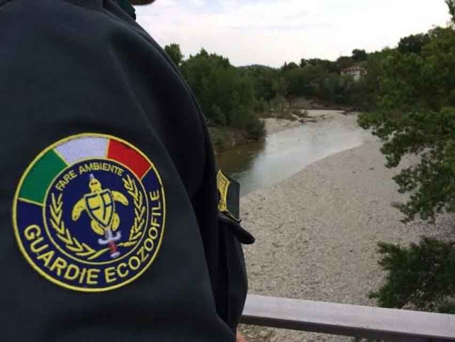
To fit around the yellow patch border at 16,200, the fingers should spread 8.9cm.
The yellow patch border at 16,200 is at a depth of 40.6cm.
